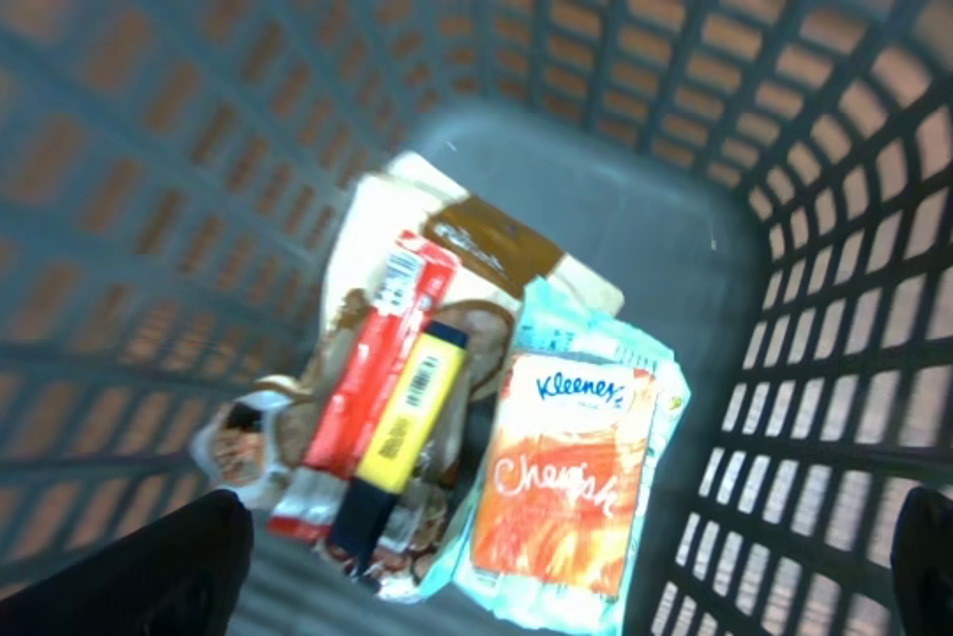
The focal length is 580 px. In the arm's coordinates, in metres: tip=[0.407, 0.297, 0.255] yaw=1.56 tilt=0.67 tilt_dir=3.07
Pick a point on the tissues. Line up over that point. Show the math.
Tissues: pixel (565, 469)
Where the gripper would land: (538, 482)
Error right in the image ≈ 0.009 m
Error up in the image ≈ 0.004 m
Image right, in the arm's axes = (cos(yaw), sin(yaw)) = (cos(1.56), sin(1.56)) = (0.011, 1.000)
Image up, in the arm's axes = (-sin(yaw), cos(yaw)) = (-1.000, 0.011)
Move = error right * image right + error up * image up = 0.009 * (0.011, 1.000) + 0.004 * (-1.000, 0.011) = (-0.004, 0.009) m
New position = tip + move = (0.407, 0.297) + (-0.004, 0.009) = (0.403, 0.306) m
Distance to move = sqrt((-0.004)^2 + 0.009^2) = 0.010 m
Already lined up (within 0.02 m)? 0.010 < 0.02, so yes
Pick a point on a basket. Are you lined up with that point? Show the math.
Basket: pixel (874, 211)
Where the gripper would land: (538, 482)
Error right in the image ≈ 0.141 m
Error up in the image ≈ 0.111 m
Image right, in the arm's axes = (cos(yaw), sin(yaw)) = (cos(1.56), sin(1.56)) = (0.011, 1.000)
Image up, in the arm's axes = (-sin(yaw), cos(yaw)) = (-1.000, 0.011)
Move = error right * image right + error up * image up = 0.141 * (0.011, 1.000) + 0.111 * (-1.000, 0.011) = (-0.109, 0.142) m
New position = tip + move = (0.407, 0.297) + (-0.109, 0.142) = (0.298, 0.439) m
Distance to move = sqrt((-0.109)^2 + 0.142^2) = 0.179 m
Lined up (within 0.02 m)? 0.179 >= 0.02, so no
